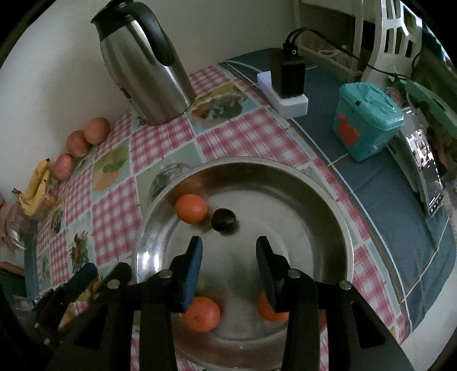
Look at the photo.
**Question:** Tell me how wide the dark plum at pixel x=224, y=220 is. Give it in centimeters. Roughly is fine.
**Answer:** 3 cm.

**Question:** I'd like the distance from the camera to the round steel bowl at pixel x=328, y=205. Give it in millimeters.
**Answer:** 147 mm.

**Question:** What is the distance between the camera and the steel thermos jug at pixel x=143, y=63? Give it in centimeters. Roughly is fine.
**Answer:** 19 cm.

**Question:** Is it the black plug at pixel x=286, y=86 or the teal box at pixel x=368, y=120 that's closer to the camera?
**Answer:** The teal box.

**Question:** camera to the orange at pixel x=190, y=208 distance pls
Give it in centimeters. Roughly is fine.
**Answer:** 18 cm.

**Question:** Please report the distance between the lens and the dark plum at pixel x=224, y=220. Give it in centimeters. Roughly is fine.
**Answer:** 18 cm.

